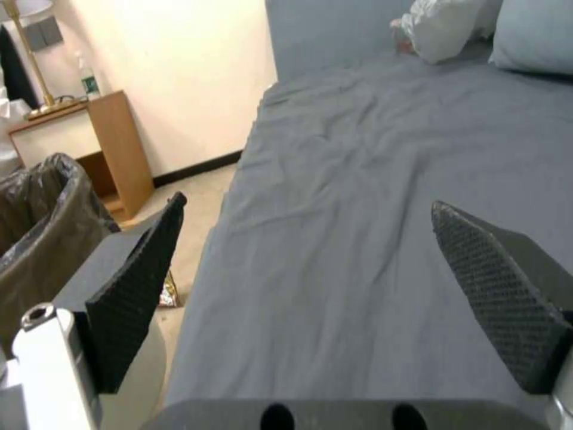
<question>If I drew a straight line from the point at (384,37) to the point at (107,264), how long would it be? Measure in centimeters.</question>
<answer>135.2 centimeters</answer>
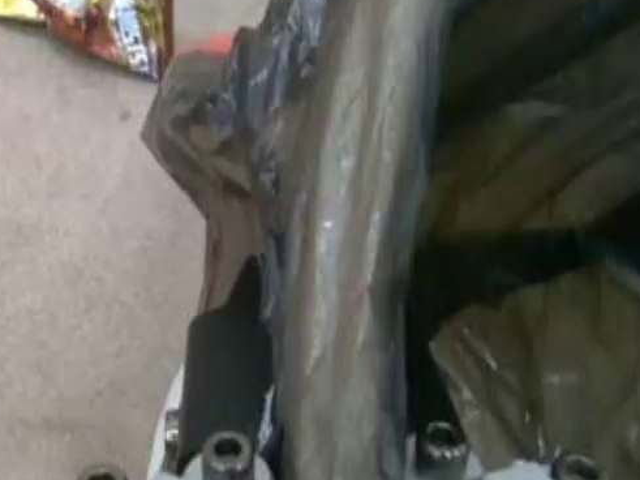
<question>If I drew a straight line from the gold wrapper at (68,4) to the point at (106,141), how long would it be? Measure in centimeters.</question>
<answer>9.9 centimeters</answer>
